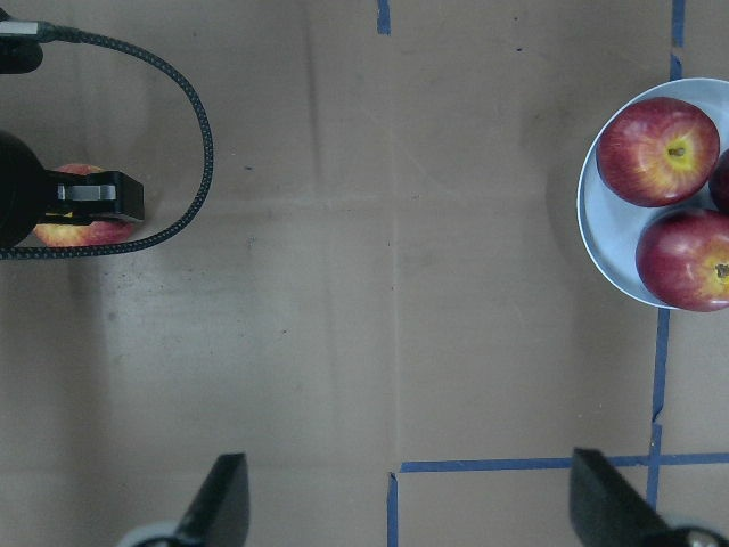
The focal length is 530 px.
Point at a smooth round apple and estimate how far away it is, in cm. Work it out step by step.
Location: (658, 147)
Endpoints: (619, 113), (697, 191)
Size in pixels = sqrt((697 - 619)**2 + (191 - 113)**2) = 110 px
True size ~ 7.7 cm
Distance from the camera = focal length * true size / size in pixels = 530 * 7.7 / 110 = 37.1 cm
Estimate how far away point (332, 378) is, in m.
0.465
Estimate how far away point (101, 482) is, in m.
0.480
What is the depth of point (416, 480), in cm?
48.0
